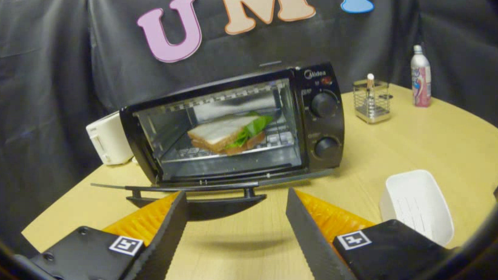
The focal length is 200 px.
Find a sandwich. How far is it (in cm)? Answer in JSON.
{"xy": [231, 134], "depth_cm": 32.4}
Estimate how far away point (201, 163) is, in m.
0.356
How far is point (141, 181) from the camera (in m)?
0.425
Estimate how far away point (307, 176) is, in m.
0.291
